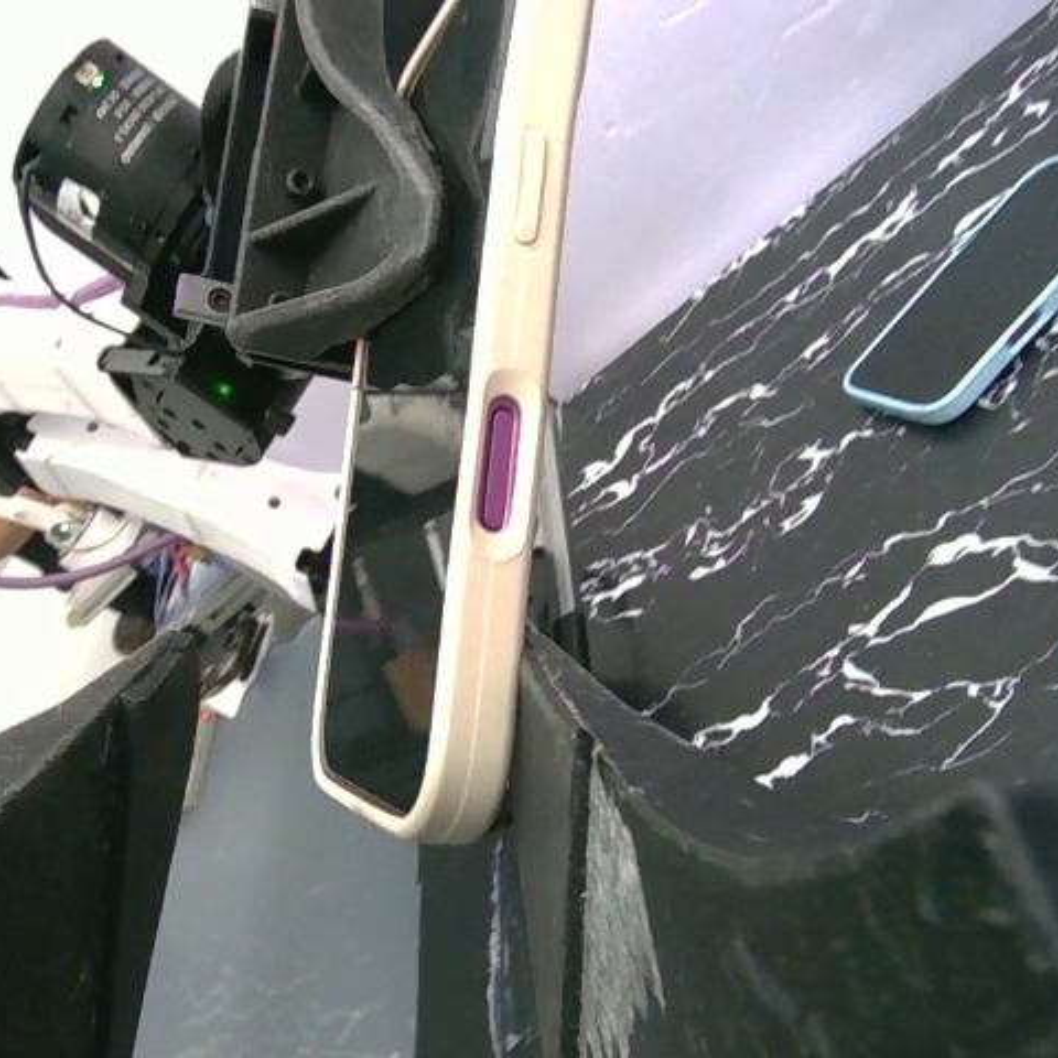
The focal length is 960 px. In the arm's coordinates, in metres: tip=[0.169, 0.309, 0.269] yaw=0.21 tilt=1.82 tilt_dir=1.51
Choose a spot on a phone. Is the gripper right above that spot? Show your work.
Phone: at (386, 629)
Going straight down, the gripper lands at: (390, 685)
Gap right in the image ≈ 0.002 m
Gap up in the image ≈ 0.012 m
Image right, in the arm's axes = (cos(yaw), sin(yaw)) = (cos(0.21), sin(0.21)) = (0.978, 0.208)
Image up, in the arm's axes = (-sin(yaw), cos(yaw)) = (-0.208, 0.978)
Move = gap right * image right + gap up * image up = 0.002 * (0.978, 0.208) + 0.012 * (-0.208, 0.978) = (-0.001, 0.012) m
Goal = tip + move = (0.169, 0.309) + (-0.001, 0.012) = (0.168, 0.321) m
Distance to move = sqrt((-0.001)^2 + 0.012^2) = 0.012 m
Lined up (within 0.02 m)? 0.012 < 0.02, so yes
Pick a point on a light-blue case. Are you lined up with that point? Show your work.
Light-blue case: at (1015, 283)
Going straight down, the gripper lands at: (390, 685)
Gap right in the image ≈ 0.190 m
Gap up in the image ≈ 0.309 m
Image right, in the arm's axes = (cos(yaw), sin(yaw)) = (cos(0.21), sin(0.21)) = (0.978, 0.208)
Image up, in the arm's axes = (-sin(yaw), cos(yaw)) = (-0.208, 0.978)
Move = gap right * image right + gap up * image up = 0.190 * (0.978, 0.208) + 0.309 * (-0.208, 0.978) = (0.122, 0.342) m
Goal = tip + move = (0.169, 0.309) + (0.122, 0.342) = (0.291, 0.651) m
Distance to move = sqrt(0.122^2 + 0.342^2) = 0.363 m
Lined up (within 0.02 m)? 0.363 >= 0.02, so no
